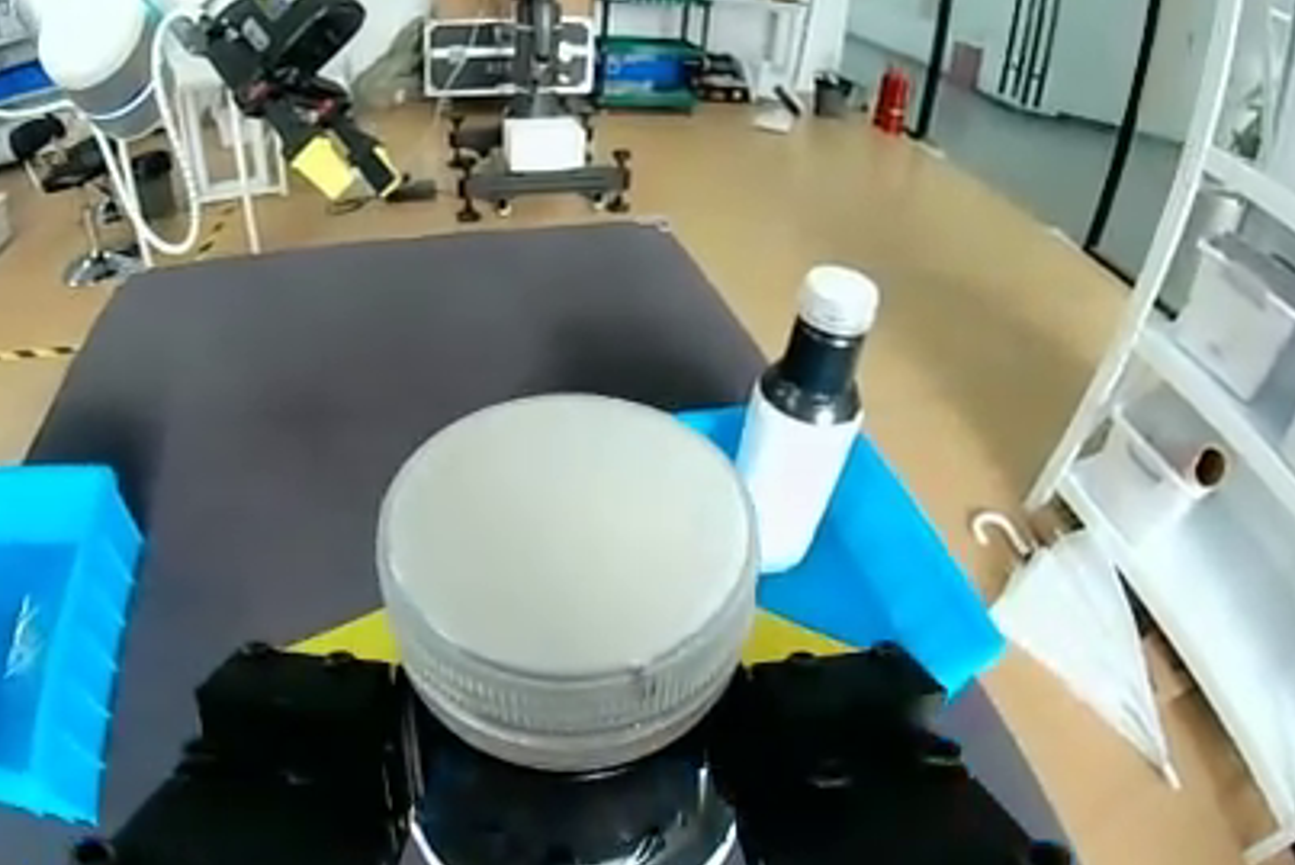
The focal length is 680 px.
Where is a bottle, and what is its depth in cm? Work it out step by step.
Pixel: (792, 448)
Opposite edges: (752, 397), (853, 439)
Span in the image = √((853 - 752)² + (439 - 397)²) = 109 px
True span ≈ 6.1 cm
Distance from the camera = focal length · true span / span in the image = 680 · 6.1 / 109 = 38.1 cm
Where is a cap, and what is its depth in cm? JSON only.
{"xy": [837, 297], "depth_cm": 32.2}
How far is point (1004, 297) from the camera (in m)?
2.33
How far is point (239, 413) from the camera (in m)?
0.51
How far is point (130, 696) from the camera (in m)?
0.29
